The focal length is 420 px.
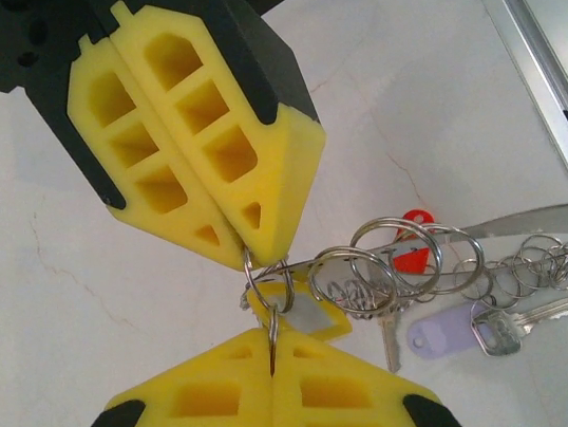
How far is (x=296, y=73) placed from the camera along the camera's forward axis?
11.1cm

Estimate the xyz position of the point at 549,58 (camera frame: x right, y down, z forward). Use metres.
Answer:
(0.152, -0.088, 0.237)

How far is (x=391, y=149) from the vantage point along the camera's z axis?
0.27 metres

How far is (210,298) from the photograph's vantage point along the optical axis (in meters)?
0.33

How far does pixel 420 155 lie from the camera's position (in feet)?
0.87

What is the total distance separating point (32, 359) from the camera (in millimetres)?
420

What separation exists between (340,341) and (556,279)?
126 millimetres

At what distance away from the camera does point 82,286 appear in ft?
1.31

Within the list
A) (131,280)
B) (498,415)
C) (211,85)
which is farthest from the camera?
(131,280)

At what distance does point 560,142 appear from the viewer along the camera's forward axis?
0.752 feet

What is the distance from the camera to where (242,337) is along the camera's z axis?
8.8cm

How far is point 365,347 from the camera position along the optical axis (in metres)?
0.26

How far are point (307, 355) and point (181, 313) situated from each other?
0.902 feet

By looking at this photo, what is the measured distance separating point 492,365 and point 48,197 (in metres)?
0.45

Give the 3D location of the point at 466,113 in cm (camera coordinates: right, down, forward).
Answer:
(11.1, -6.1, 25.5)

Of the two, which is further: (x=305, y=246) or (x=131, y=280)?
(x=131, y=280)

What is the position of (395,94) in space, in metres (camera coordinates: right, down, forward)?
(0.074, -0.079, 0.277)

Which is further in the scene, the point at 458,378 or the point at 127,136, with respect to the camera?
the point at 458,378

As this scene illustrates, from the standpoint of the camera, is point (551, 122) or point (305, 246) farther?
point (305, 246)

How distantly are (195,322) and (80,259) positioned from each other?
160mm

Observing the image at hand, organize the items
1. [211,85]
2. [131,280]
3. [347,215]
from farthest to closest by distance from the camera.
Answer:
[131,280], [347,215], [211,85]

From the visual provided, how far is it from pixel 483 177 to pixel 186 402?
0.23 metres

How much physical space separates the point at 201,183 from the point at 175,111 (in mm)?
17
